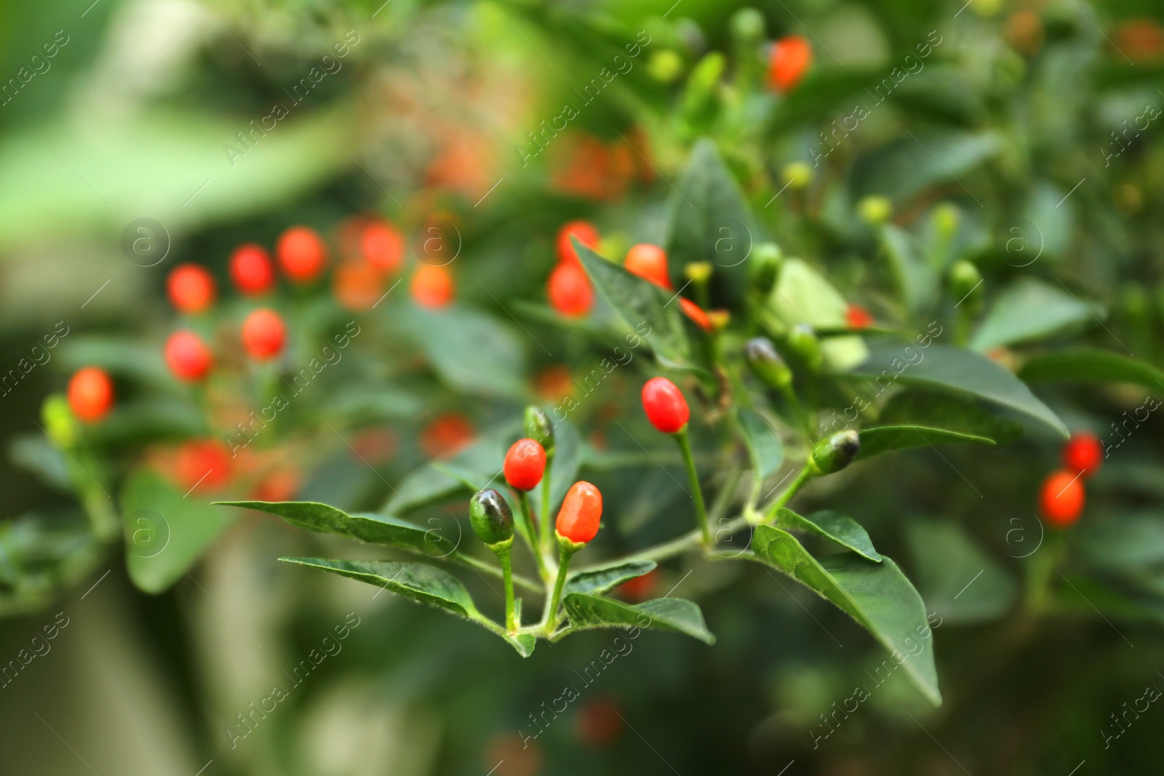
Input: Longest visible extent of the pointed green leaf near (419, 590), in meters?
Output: 0.047 m
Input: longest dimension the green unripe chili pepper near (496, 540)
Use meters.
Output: 0.026 m
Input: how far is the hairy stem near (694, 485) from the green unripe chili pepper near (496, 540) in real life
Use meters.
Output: 0.040 m
